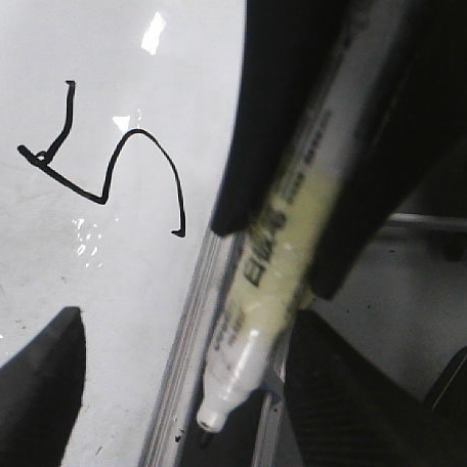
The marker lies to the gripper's right.
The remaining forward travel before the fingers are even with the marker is 10 mm.
